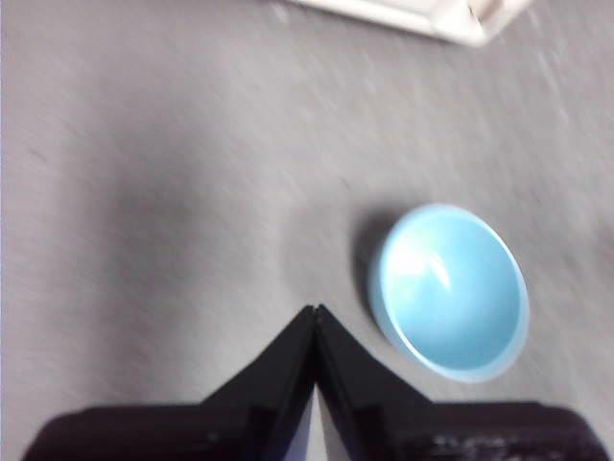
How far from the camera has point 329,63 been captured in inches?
15.34

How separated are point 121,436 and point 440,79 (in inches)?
17.63

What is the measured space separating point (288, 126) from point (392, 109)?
10.8 centimetres

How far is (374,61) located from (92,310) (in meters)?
0.317

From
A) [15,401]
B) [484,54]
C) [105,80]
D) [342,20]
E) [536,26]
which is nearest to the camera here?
[15,401]

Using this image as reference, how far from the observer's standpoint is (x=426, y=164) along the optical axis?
396mm

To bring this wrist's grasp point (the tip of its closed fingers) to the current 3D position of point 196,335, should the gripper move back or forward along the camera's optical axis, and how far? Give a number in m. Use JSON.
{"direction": "forward", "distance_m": 0.156}

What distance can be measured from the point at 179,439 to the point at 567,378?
420mm

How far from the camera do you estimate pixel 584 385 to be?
1.272ft

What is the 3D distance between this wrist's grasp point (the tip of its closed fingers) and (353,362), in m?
0.030

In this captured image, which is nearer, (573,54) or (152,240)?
(152,240)

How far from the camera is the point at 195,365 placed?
27.4 centimetres

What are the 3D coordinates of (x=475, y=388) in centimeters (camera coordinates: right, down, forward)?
(12.9, 12.6, 35.0)

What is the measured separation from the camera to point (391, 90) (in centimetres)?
40.8

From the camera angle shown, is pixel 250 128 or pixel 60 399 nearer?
pixel 60 399

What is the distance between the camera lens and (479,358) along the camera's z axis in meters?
0.305

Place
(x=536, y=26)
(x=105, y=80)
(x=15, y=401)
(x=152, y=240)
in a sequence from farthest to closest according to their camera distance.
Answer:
1. (x=536, y=26)
2. (x=105, y=80)
3. (x=152, y=240)
4. (x=15, y=401)

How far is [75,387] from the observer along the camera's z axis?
248 millimetres

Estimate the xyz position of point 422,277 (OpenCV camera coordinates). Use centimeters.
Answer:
(8.9, 3.8, 35.8)

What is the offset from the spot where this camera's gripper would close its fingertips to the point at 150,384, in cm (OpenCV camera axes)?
(-9.9, 6.2, 13.9)

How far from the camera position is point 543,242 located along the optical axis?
421mm

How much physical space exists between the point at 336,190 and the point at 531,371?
22.7 centimetres

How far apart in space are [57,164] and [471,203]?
1.093 feet

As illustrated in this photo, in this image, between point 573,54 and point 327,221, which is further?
point 573,54

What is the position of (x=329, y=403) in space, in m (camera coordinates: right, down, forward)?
(0.003, 0.039, 0.099)

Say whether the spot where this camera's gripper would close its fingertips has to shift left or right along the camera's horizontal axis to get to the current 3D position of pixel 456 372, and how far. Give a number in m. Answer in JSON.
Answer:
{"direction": "right", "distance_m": 0.092}

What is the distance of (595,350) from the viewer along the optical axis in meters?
0.404
